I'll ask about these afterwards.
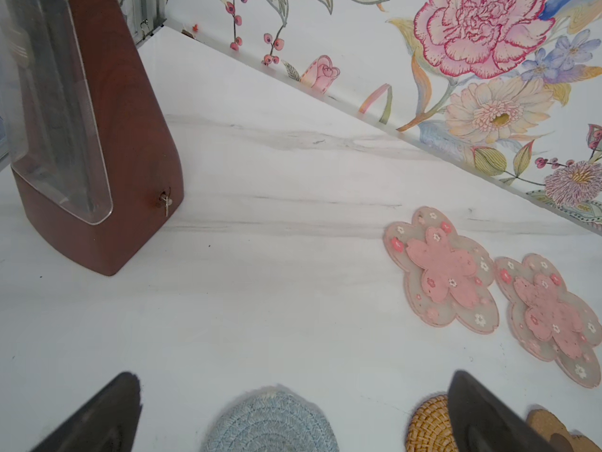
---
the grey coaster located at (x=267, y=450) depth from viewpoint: 0.25 m
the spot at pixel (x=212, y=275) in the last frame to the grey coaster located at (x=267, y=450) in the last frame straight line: 0.14 m
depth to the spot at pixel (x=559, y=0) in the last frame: 0.37 m
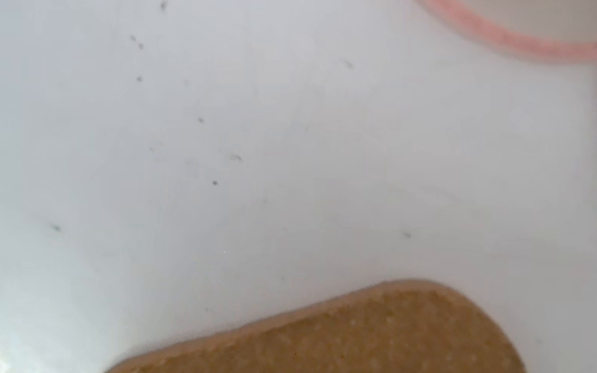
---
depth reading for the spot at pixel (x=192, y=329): 0.09 m
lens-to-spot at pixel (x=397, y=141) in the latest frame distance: 0.09 m
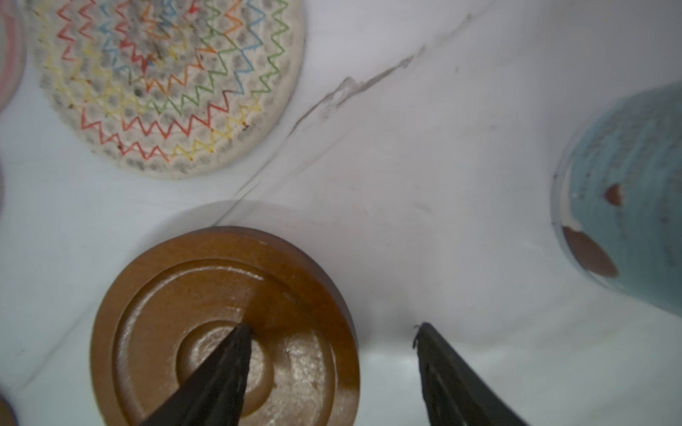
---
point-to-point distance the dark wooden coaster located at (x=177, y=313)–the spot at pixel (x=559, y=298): 0.15 m
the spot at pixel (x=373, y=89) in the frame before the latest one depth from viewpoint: 0.09 m
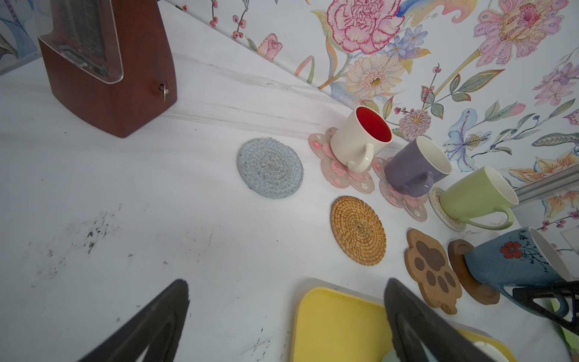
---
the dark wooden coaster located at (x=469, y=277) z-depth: 0.37 m
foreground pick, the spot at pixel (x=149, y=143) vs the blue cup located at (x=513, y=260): The spot at pixel (x=149, y=143)
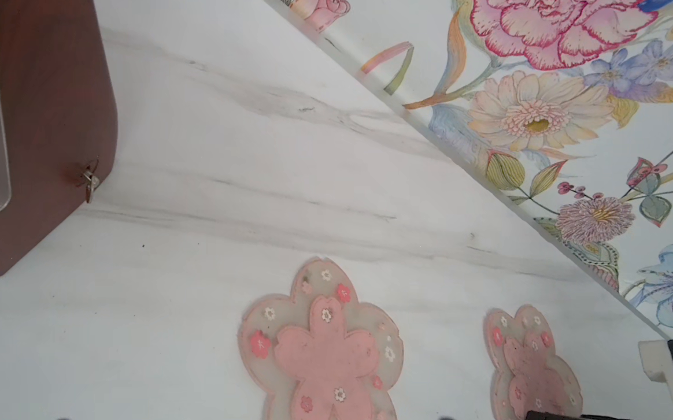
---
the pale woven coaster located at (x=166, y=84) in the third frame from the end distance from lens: 0.09 m
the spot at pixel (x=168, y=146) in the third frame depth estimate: 0.09 m
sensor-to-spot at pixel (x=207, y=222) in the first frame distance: 0.32 m
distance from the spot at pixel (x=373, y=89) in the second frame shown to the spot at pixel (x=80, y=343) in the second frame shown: 0.07 m
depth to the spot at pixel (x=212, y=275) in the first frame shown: 0.30 m
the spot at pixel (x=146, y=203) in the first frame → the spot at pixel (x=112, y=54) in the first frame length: 0.12 m
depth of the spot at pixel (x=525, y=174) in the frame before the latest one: 0.66 m
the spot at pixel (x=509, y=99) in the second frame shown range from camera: 0.09 m
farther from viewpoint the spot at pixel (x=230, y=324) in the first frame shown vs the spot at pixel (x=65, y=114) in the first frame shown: The spot at pixel (x=230, y=324) in the first frame shown
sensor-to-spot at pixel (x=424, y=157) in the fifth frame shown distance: 0.48 m
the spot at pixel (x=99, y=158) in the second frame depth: 0.09 m
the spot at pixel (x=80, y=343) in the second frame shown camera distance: 0.09 m
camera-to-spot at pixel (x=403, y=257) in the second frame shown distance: 0.09 m
